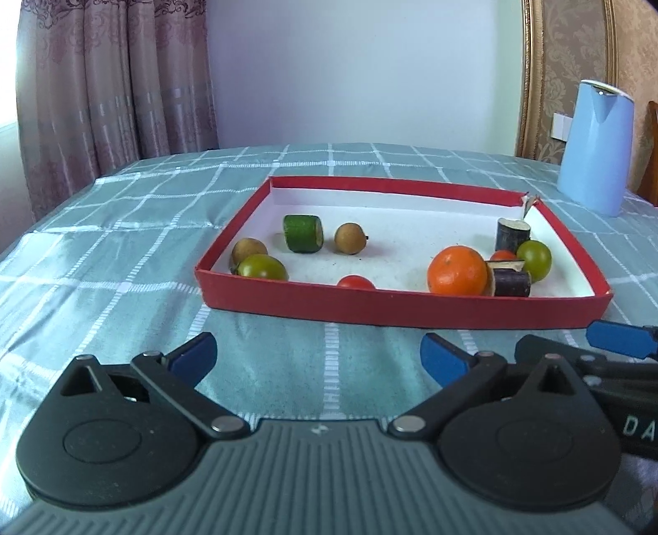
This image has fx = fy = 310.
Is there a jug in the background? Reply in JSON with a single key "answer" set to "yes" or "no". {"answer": "yes"}
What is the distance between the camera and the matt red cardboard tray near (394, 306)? 185 mm
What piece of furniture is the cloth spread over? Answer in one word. Table
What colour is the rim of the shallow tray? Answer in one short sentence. The rim of the tray is red.
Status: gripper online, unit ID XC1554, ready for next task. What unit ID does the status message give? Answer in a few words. Unit ID XC1554
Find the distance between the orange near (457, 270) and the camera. 194 mm
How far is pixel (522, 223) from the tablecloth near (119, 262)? 393 mm
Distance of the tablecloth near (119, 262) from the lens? 257 mm
